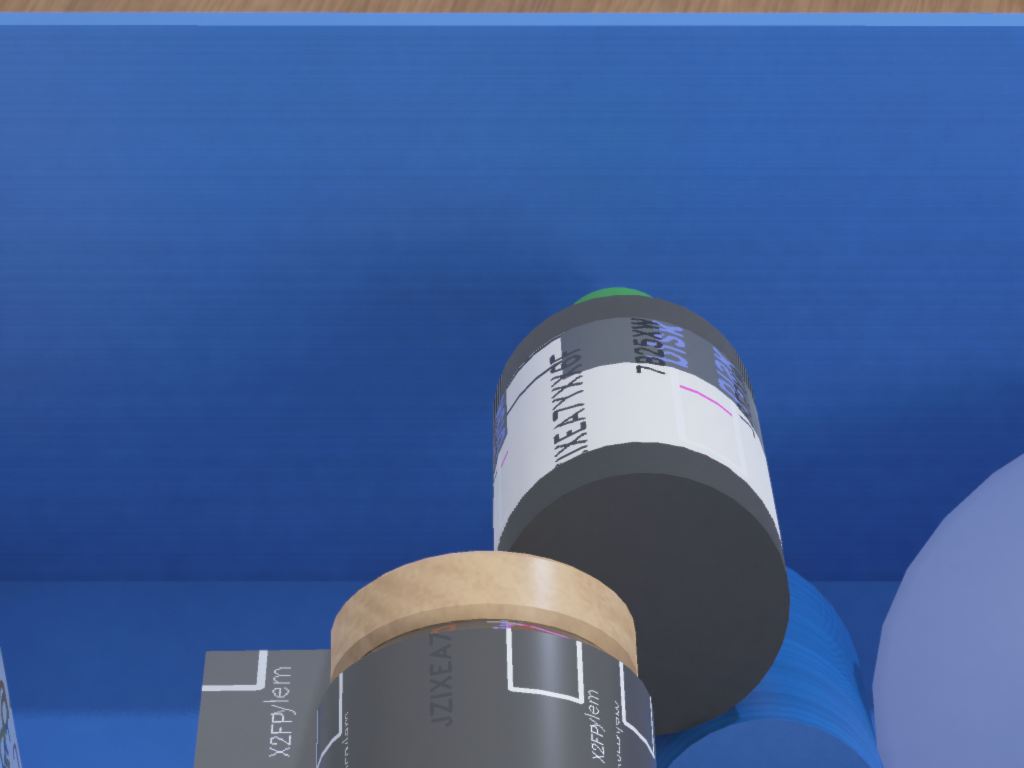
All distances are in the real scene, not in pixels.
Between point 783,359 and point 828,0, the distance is 1696 mm.
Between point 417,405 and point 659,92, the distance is 109 mm.
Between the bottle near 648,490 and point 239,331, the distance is 207 mm.
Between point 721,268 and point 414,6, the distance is 1694 mm.
